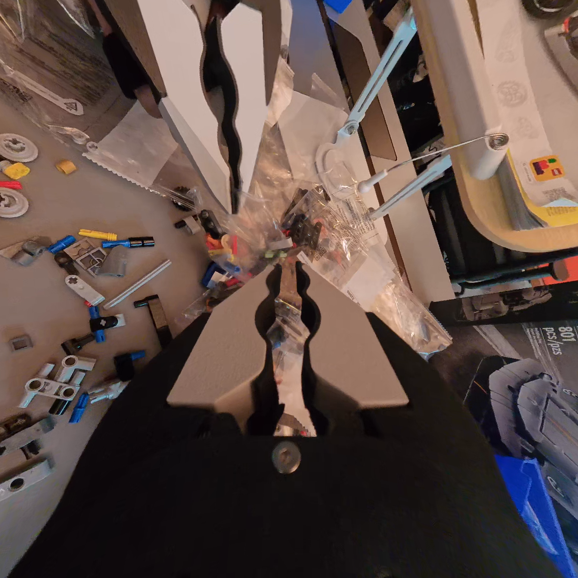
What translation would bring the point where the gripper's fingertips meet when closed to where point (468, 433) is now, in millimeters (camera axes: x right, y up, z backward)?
(42, -49, 95)

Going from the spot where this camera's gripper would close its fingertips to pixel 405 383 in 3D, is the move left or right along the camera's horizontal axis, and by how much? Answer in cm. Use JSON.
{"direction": "right", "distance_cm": 3.2}

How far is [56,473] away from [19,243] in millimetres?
138

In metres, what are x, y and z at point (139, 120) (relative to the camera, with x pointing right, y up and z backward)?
(-0.125, 0.141, -0.203)

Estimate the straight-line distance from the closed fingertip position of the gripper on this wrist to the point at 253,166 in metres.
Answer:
0.068

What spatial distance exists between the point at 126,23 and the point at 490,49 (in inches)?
9.05

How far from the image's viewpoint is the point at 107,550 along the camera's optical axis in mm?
38

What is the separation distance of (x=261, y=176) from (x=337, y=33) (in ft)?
1.323

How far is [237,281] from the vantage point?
207 mm

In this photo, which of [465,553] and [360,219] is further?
[360,219]

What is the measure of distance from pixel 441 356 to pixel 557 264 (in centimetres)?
100.9

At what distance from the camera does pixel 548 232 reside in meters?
0.171

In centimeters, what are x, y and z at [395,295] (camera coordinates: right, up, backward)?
(12.0, -0.7, -27.3)

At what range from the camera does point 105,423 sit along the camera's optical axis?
59 millimetres

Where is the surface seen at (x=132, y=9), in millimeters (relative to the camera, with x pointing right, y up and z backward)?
(-66, 118, -102)

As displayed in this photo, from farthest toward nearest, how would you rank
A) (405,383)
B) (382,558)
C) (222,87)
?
(222,87) > (405,383) > (382,558)

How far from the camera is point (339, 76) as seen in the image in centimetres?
40.9

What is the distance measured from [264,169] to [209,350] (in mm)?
238

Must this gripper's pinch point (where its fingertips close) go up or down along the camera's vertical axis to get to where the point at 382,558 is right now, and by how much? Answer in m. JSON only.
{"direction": "down", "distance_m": 0.057}

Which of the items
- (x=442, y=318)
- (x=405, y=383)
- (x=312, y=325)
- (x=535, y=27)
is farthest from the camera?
(x=442, y=318)

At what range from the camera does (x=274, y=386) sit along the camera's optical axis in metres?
0.184

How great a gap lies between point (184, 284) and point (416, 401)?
0.609ft

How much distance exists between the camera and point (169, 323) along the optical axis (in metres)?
0.189

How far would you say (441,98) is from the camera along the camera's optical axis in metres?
0.197

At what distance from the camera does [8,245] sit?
5.80 inches

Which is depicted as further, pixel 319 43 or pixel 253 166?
pixel 319 43

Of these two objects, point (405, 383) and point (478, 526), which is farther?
point (405, 383)
